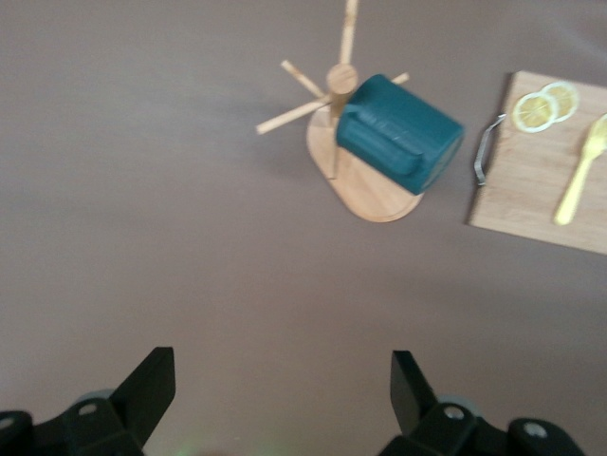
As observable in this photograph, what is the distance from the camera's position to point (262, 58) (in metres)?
0.58

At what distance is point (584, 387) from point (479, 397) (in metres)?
0.18

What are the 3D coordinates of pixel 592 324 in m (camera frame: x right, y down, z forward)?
(0.482, 0.156, 0.614)

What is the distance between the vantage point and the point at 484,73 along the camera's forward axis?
558mm

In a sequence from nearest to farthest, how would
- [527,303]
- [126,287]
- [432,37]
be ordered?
[432,37], [527,303], [126,287]

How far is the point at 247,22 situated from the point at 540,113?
0.47m

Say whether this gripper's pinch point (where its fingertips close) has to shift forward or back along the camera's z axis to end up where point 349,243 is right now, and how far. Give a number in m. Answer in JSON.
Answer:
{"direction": "forward", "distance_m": 0.453}

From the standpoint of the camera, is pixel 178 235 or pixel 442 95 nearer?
pixel 442 95

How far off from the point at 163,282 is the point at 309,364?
11.77 inches

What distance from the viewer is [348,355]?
25.68 inches

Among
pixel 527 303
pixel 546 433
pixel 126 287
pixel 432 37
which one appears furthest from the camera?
pixel 126 287

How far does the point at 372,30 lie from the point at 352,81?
1.063 feet

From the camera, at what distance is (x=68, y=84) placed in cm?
60.1

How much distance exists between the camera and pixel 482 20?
1.791 ft

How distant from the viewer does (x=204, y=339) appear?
66.6 cm

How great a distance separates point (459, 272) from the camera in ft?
2.01

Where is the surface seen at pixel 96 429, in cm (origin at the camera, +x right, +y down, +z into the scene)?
(-5.7, 5.3, 9.8)

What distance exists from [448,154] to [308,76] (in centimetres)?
32.3

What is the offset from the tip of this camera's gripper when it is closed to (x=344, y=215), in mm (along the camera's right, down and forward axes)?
(74, -90, 445)

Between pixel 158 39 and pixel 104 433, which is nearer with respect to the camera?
pixel 104 433

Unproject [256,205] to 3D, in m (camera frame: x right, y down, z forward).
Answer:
(-0.084, -0.044, 0.617)

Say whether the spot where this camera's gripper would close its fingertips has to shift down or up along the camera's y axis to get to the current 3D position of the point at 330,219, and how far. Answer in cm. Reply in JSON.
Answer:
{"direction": "up", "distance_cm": 8.2}

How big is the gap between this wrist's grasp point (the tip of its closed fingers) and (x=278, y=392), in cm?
56.3

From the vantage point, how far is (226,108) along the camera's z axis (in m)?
0.59

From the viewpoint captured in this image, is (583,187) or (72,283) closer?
(583,187)

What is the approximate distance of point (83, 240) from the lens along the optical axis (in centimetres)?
64.7

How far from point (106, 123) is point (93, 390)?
50.1cm
